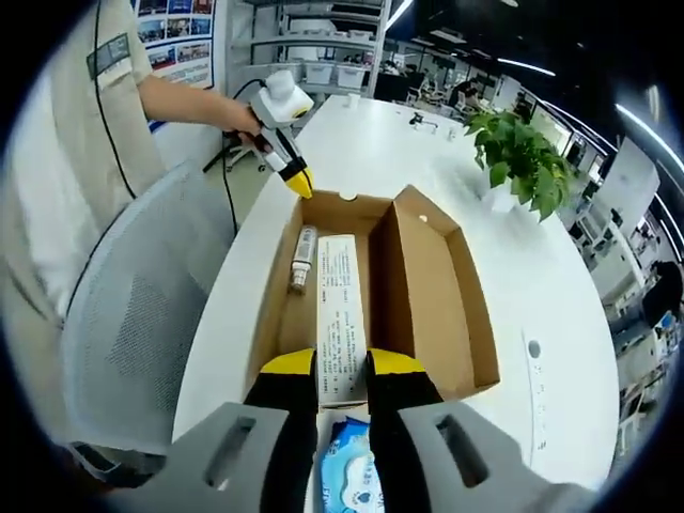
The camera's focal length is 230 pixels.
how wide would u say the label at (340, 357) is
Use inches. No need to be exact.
1

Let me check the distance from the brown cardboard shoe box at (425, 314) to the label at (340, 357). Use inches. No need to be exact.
7

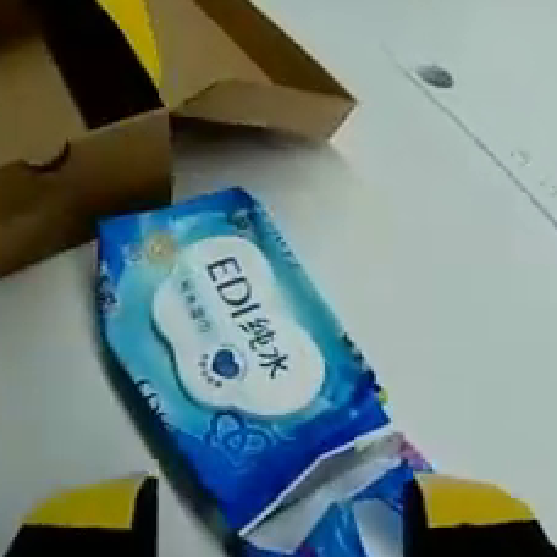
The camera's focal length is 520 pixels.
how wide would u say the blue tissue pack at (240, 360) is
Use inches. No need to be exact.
4

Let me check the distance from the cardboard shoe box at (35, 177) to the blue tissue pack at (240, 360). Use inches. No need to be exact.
6

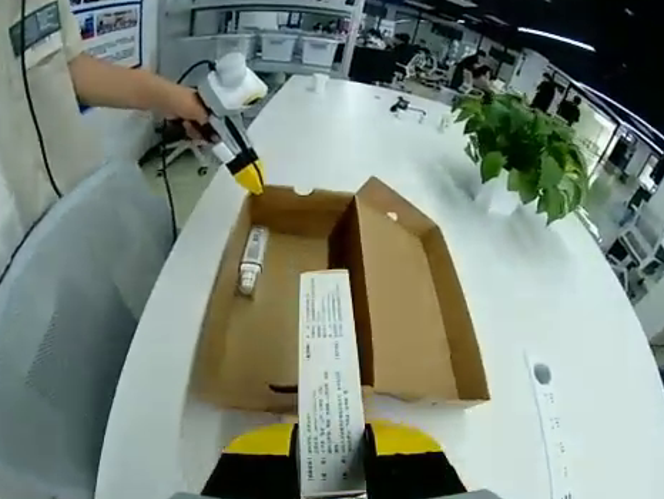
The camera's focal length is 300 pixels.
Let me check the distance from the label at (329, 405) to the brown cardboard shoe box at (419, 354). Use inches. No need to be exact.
9

